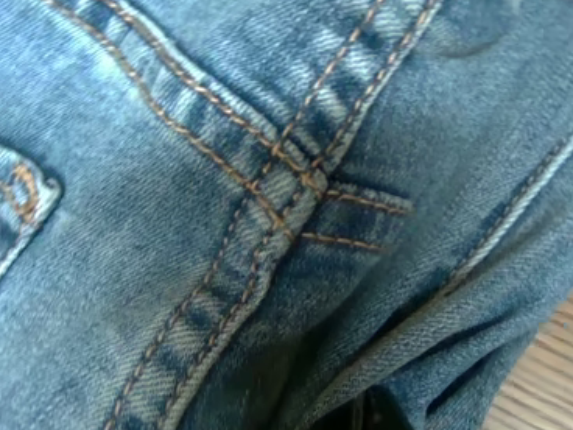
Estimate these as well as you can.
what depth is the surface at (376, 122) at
~123mm.

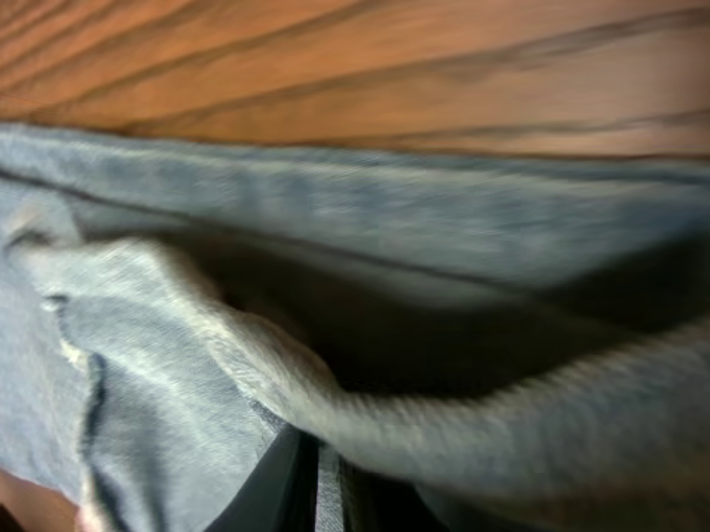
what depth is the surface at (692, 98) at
~54mm.

